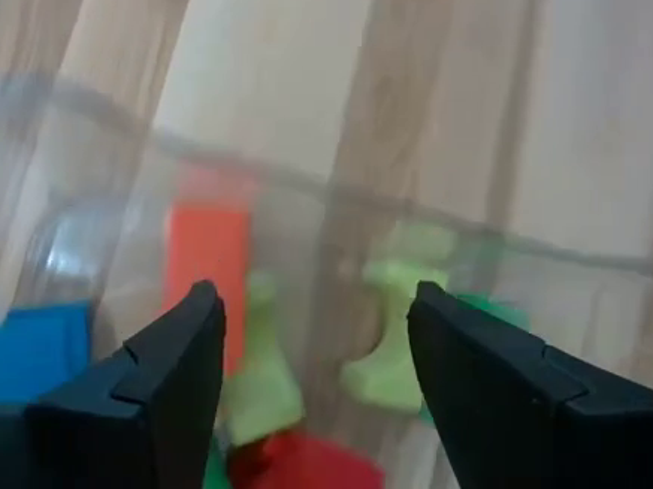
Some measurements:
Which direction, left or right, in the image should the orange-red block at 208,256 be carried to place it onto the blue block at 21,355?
left
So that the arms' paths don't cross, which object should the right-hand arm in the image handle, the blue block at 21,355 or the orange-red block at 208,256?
the orange-red block
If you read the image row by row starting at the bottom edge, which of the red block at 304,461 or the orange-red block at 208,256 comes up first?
the red block
